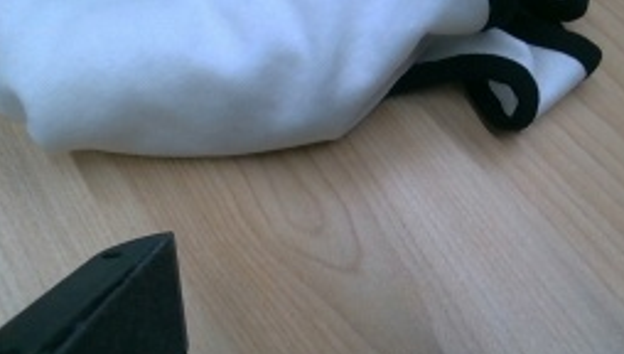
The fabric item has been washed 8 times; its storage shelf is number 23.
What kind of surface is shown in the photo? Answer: It is a light surface with a wood grain pattern.
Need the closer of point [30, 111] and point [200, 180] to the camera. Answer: point [30, 111]
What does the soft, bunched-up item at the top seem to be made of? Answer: Soft fabric
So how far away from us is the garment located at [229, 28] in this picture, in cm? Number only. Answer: 13.1
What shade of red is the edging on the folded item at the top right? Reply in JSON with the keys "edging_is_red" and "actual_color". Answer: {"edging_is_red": false, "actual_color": "black"}
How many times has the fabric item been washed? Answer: 8 times
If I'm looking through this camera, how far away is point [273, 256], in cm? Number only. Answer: 13.8
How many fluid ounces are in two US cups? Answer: 16 fluid ounces
